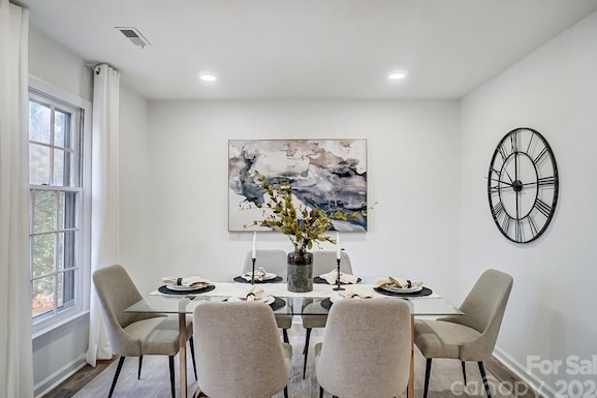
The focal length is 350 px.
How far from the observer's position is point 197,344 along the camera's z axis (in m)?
1.73

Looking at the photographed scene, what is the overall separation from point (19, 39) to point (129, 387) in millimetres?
2459

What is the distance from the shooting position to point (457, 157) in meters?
3.96

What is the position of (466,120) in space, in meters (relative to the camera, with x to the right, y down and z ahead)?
(1.85, -0.86, 3.81)

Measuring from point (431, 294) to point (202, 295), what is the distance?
60.2 inches

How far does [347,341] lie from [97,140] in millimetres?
2686

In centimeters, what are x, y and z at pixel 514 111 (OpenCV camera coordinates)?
(184, -74, 293)

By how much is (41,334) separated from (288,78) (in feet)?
9.36

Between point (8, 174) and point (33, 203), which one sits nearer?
point (8, 174)

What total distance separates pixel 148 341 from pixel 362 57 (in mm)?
2585

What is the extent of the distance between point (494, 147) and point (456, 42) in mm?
1157

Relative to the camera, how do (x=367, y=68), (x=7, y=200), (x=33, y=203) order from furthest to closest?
(x=367, y=68) → (x=33, y=203) → (x=7, y=200)

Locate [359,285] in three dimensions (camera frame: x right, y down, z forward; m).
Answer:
(0.46, 0.64, 2.58)

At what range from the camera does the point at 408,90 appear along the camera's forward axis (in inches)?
144

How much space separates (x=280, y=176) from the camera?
3.96m

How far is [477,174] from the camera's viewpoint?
355cm

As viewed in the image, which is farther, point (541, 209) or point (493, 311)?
point (541, 209)

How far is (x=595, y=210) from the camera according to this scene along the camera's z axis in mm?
2122

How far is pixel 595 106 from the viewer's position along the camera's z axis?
6.97 ft

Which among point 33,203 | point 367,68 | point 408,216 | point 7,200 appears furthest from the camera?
point 408,216

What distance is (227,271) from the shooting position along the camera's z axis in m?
4.03

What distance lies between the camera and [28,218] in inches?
87.9

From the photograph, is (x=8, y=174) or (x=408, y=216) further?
(x=408, y=216)
